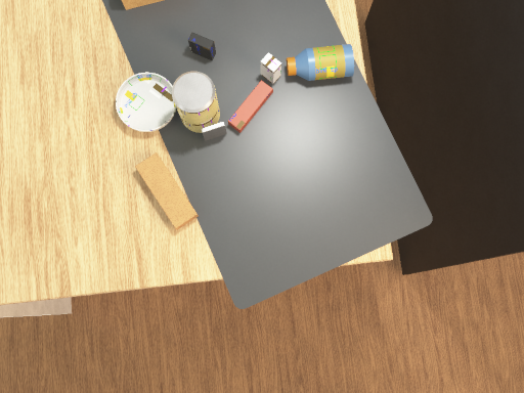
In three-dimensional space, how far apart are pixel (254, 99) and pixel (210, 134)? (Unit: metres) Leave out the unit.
0.10

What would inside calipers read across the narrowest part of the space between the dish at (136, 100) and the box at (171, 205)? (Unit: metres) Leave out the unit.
0.04

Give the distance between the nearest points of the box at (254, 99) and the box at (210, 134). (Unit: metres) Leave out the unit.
0.01

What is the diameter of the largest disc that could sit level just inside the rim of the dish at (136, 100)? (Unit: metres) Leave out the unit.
0.10

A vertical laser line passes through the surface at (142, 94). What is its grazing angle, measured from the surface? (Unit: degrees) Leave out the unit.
90

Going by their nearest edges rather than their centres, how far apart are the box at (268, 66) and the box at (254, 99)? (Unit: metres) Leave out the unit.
0.01

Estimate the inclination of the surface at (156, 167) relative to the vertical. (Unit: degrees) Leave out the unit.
90

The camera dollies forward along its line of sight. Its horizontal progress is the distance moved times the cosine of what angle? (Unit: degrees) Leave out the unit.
80

